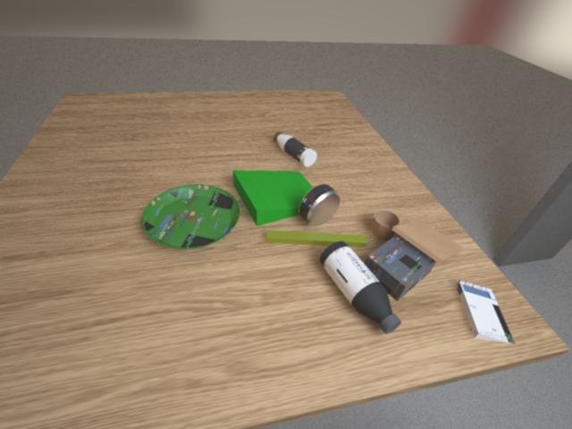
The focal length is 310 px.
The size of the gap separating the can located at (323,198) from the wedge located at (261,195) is 0.9 centimetres.
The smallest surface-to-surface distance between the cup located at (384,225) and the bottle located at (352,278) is 9.1 centimetres.
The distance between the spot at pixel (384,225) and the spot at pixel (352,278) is 20.3 centimetres.
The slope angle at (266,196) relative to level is 14°.
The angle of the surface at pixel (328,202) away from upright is 0°.
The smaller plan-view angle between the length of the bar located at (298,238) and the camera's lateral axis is 0°.
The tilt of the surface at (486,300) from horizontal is 13°.
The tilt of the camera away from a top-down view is 48°.
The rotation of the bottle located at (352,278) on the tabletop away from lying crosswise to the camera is 62°.
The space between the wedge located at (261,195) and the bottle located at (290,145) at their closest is 2.0 centimetres.
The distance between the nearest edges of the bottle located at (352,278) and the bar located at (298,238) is 3.0 centimetres.
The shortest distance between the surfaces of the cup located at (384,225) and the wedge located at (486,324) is 13.8 centimetres.
